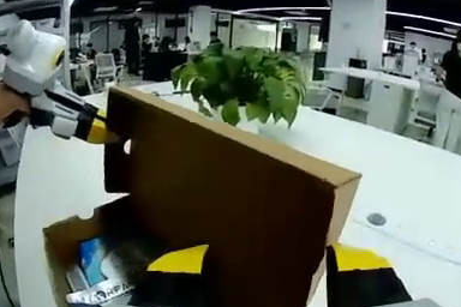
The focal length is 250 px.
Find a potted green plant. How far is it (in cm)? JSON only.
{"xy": [257, 80], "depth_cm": 62.5}
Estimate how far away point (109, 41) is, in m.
5.169
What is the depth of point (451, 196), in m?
0.514
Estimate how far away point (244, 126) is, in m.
0.715
